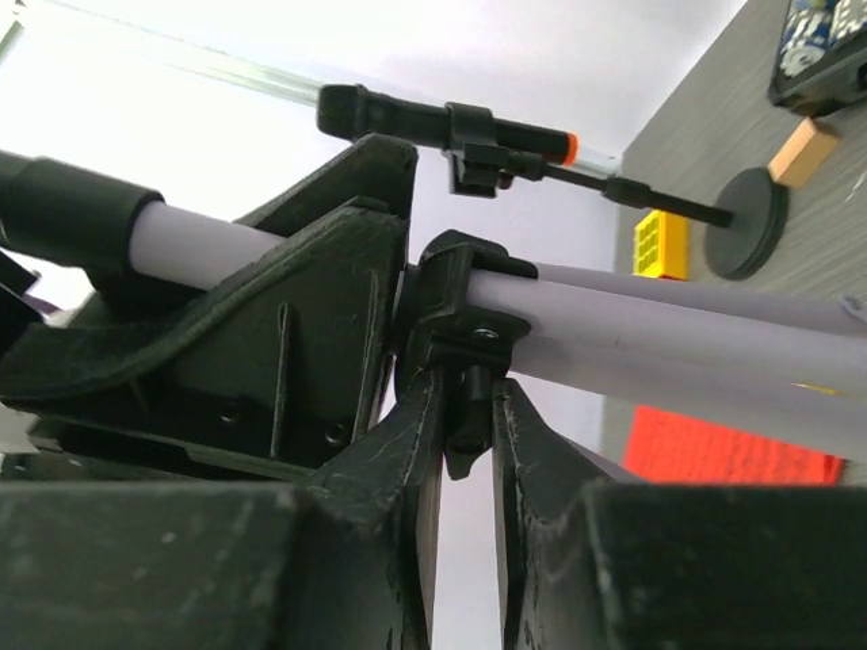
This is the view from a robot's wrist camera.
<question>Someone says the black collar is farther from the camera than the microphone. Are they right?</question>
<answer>no</answer>
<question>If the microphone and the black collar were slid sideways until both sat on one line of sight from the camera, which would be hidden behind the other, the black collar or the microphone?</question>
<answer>the microphone</answer>
